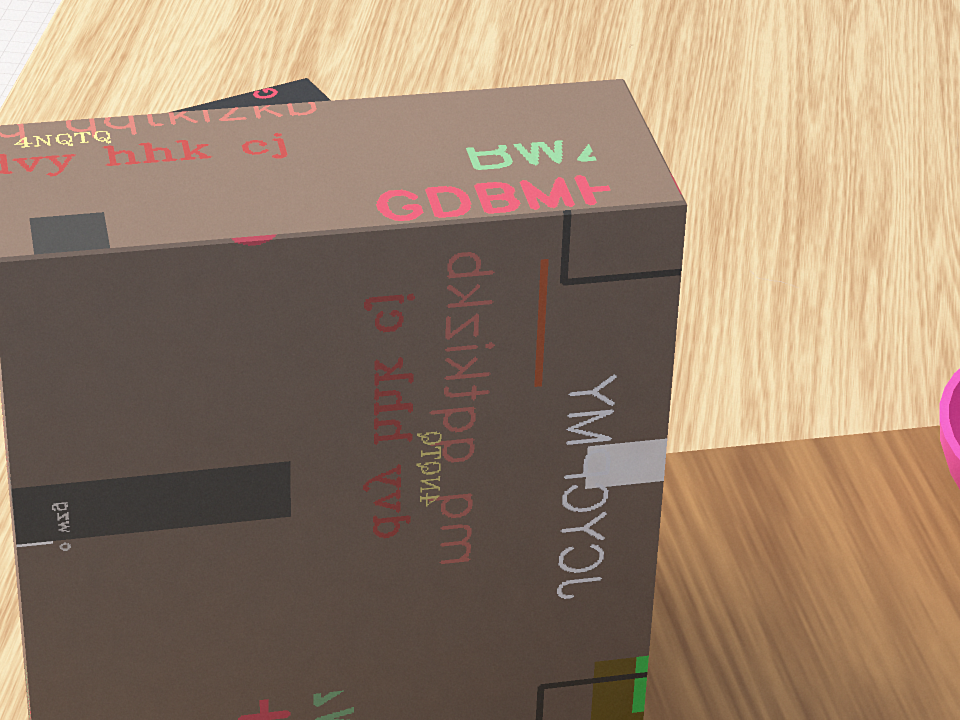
Camera distance of point 685,415?
=> 919mm.
Estimate how far point 374,484 lies from point 417,146 in the physical scene.
=> 83mm.
farther from camera: point 440,273 than point 718,229? Yes or no?
=> No.
